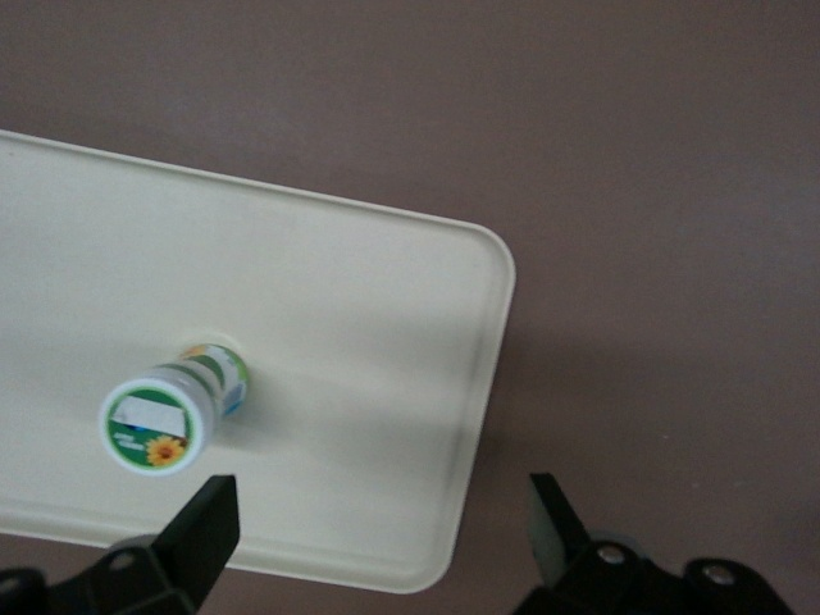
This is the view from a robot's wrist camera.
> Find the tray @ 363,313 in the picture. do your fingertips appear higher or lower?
lower
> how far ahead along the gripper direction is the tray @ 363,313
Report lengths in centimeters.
around 18.4 cm
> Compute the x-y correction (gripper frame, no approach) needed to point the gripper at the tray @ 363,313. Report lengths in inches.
left: 1.1 in; up: 1.0 in
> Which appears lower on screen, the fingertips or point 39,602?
point 39,602
